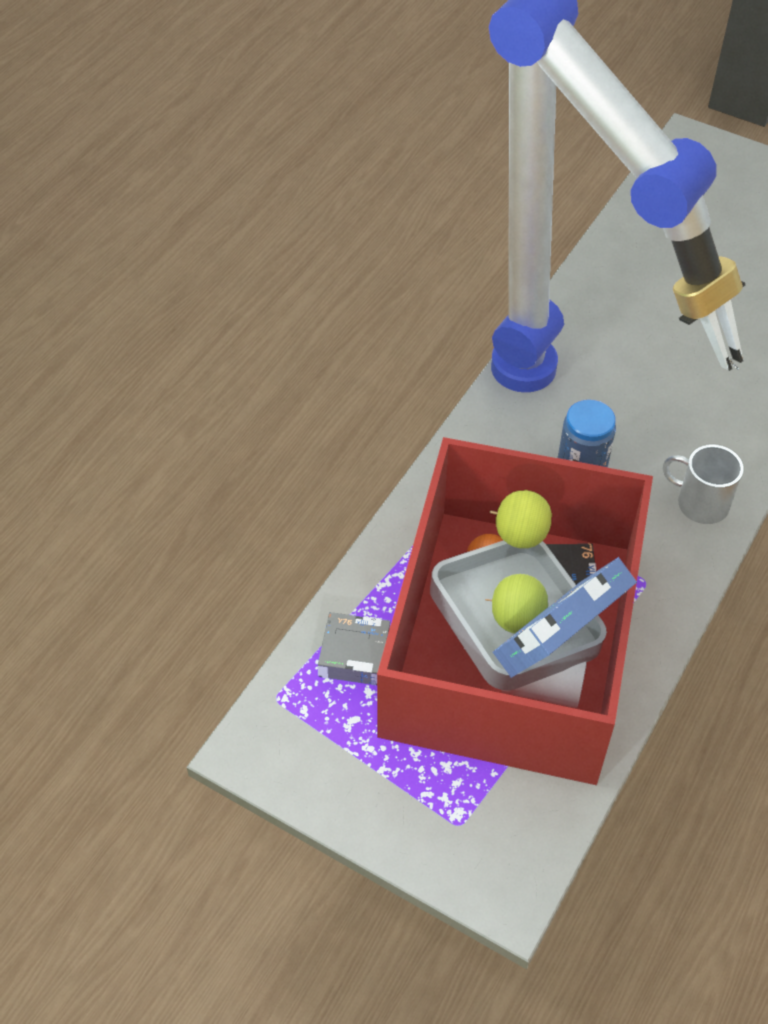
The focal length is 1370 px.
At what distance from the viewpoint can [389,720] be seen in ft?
5.93

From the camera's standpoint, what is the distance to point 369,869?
68.64 inches

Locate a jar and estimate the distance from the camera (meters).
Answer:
(588, 433), 2.017 meters

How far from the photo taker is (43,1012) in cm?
223.7

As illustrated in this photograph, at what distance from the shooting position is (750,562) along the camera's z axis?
2782 millimetres

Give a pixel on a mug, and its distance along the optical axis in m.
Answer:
(702, 494), 2.024 m

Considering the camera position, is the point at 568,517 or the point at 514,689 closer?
the point at 514,689

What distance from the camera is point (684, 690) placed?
2603 mm

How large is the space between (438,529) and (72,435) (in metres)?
1.22

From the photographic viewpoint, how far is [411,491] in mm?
2109

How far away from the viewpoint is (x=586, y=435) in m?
2.02

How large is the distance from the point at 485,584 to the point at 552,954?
767mm

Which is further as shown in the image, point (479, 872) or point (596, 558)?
point (596, 558)

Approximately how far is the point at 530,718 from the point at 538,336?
68.9 cm

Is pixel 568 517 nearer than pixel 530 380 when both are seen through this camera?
Yes

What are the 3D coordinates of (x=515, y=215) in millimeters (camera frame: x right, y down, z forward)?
(191, -430, 1987)

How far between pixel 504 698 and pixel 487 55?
102.09 inches

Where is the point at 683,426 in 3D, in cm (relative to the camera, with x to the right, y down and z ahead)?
(47.9, -13.7, 219.1)

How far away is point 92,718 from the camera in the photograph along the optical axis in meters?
2.56
